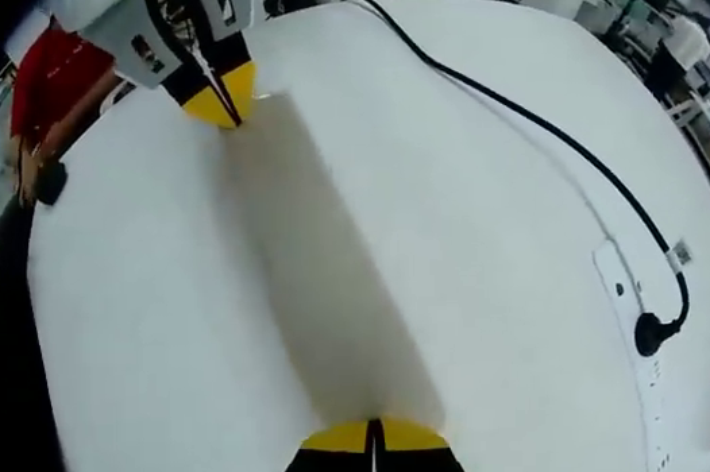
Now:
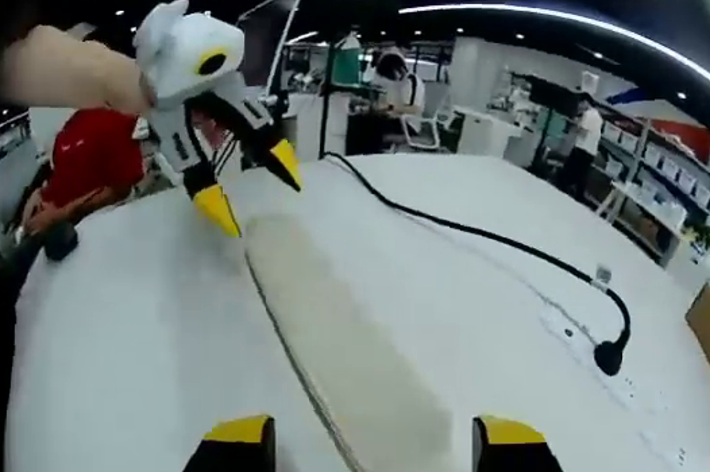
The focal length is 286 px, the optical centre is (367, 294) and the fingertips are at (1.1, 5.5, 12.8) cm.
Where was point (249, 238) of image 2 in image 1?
[245, 130]
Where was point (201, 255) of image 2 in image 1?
[196, 165]
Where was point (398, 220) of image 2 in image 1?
[442, 86]
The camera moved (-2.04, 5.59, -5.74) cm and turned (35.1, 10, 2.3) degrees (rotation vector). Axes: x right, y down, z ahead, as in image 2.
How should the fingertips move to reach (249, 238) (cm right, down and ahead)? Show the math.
In image 1: (245, 130)
Lens distortion: too large to triangulate
Depth by eye ≈ 28.2 cm
Right of the camera ≈ -12.6 cm
Down from the camera ≈ -6.0 cm
From the fingertips = (right, down, depth) − fingertips = (-12.6, -6.0, 28.2) − (1.1, 5.5, 12.8) = (-13.7, -11.5, 15.4) cm
Is that point where the fingertips would close? no
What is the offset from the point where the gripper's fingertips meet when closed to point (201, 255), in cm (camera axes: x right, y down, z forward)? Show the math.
In image 1: (196, 165)
Lens distortion: too large to triangulate
Depth by eye ≈ 25.4 cm
Right of the camera ≈ -16.8 cm
Down from the camera ≈ -3.9 cm
From the fingertips = (right, down, depth) − fingertips = (-16.8, -3.9, 25.4) − (1.1, 5.5, 12.8) = (-17.9, -9.4, 12.6) cm
Is that point where the fingertips would close? no
